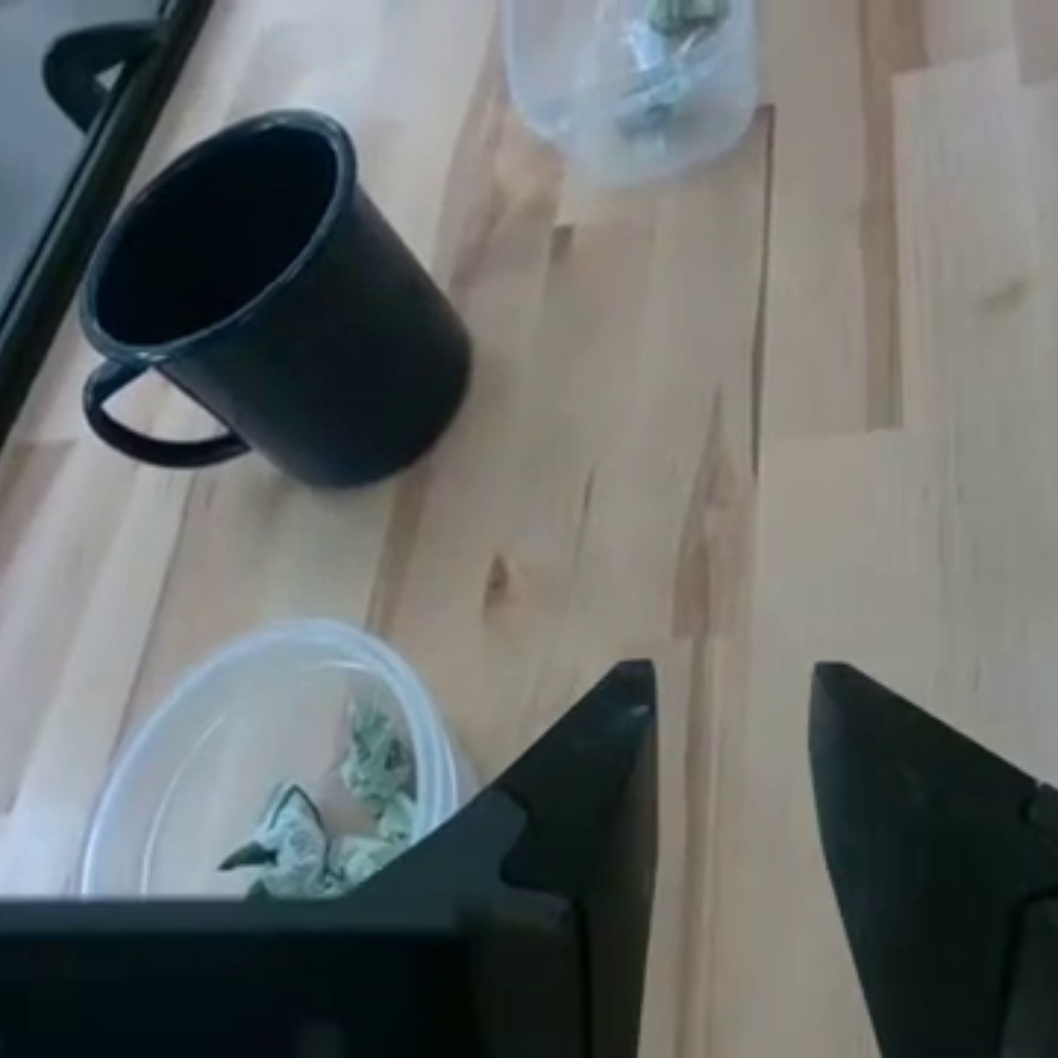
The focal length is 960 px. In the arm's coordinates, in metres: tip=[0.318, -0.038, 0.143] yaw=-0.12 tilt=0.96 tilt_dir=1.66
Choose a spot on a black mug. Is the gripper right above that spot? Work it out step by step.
Black mug: at (274, 295)
Spot straight below the gripper: (866, 937)
Offset right in the picture ≈ -0.136 m
Offset up in the picture ≈ 0.161 m
Picture right, in the arm's axes = (cos(yaw), sin(yaw)) = (cos(-0.12), sin(-0.12)) = (0.993, -0.120)
Picture up, in the arm's axes = (-sin(yaw), cos(yaw)) = (0.120, 0.993)
Move = offset right × picture right + offset up × picture up = -0.136 × (0.993, -0.120) + 0.161 × (0.120, 0.993) = (-0.116, 0.176) m
Goal = tip + move = (0.318, -0.038) + (-0.116, 0.176) = (0.202, 0.138) m
Length of the move = √((-0.116)² + 0.176²) = 0.211 m
Lined up (within 0.02 m)? 0.211 ≥ 0.02, so no
